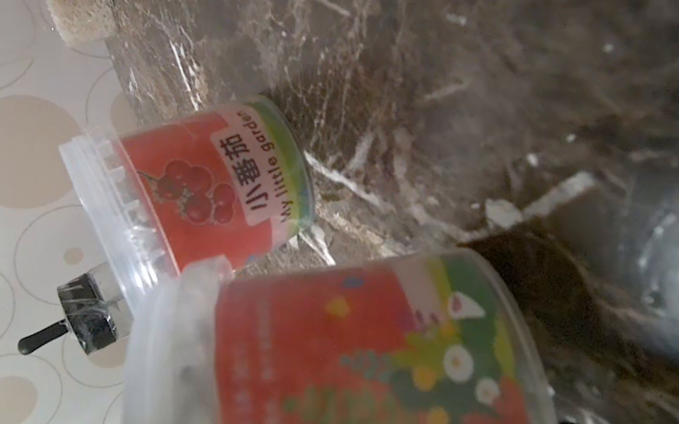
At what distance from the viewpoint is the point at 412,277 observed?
95 mm

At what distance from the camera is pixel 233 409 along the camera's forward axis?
0.07 meters

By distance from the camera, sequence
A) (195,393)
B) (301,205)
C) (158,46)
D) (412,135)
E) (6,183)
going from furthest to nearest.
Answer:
1. (6,183)
2. (158,46)
3. (301,205)
4. (412,135)
5. (195,393)

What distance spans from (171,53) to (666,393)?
0.26 metres

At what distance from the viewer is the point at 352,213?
162 millimetres

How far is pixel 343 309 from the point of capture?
0.09 m

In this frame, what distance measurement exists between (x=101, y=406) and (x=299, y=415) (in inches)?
24.08

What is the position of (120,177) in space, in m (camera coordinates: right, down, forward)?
(-0.063, -0.010, 0.144)

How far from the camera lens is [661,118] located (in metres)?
0.07

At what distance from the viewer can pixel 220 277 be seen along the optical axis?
9.6 cm

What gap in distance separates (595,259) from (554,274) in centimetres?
1.1

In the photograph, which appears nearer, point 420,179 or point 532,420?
point 532,420

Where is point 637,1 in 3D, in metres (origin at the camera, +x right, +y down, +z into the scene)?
(0.041, -0.027, 0.063)

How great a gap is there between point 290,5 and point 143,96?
0.28 metres

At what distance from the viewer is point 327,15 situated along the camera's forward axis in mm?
126

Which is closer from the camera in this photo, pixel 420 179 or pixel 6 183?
pixel 420 179

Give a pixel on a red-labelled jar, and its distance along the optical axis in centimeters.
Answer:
(345, 418), 7.7 centimeters

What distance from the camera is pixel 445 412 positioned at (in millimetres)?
80
